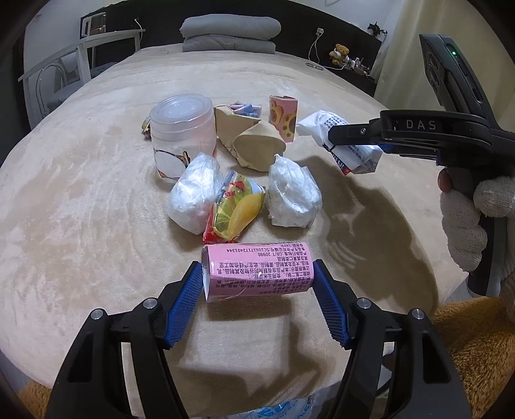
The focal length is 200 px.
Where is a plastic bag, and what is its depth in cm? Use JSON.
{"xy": [294, 204], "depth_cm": 15.6}
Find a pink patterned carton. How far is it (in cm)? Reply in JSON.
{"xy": [235, 269], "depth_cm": 9.4}
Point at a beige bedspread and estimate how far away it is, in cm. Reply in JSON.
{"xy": [88, 236], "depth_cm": 13.4}
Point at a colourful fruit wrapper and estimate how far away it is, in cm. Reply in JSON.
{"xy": [238, 202], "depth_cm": 14.4}
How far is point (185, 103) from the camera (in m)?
0.151
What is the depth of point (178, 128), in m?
0.141
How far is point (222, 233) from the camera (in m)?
0.137
